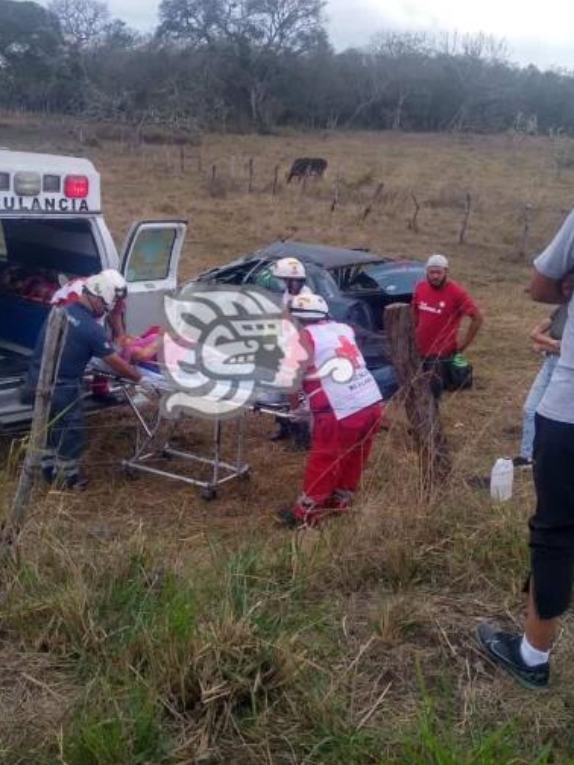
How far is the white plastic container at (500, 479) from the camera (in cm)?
495.7
